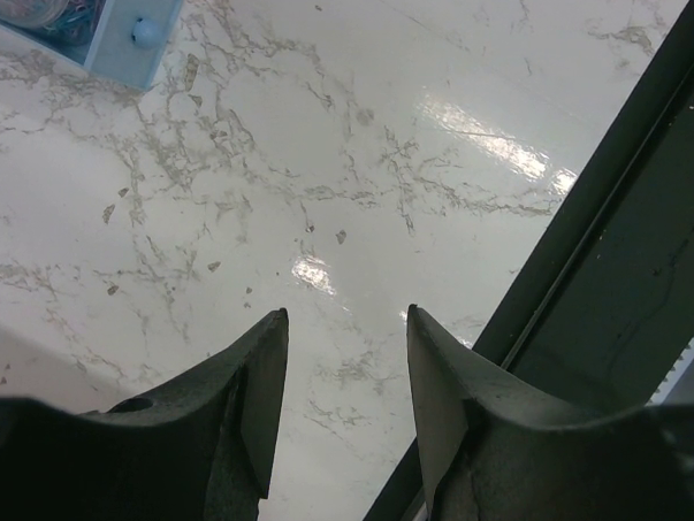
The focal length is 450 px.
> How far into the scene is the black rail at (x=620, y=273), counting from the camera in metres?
0.358 meters or so.
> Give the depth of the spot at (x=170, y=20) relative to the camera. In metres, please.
Around 0.329 meters.
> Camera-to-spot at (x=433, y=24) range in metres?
0.332 meters from the camera.
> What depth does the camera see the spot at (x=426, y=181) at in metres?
About 0.350 meters from the camera.
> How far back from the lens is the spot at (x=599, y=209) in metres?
0.356 meters or so.
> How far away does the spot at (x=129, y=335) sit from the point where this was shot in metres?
About 0.369 meters from the camera.
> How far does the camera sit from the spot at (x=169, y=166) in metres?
The depth is 0.348 meters.
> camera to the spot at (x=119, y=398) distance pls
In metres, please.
0.378 meters.
